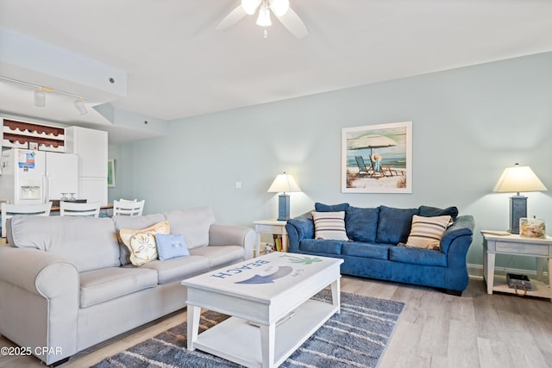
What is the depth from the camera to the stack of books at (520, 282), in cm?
298.4
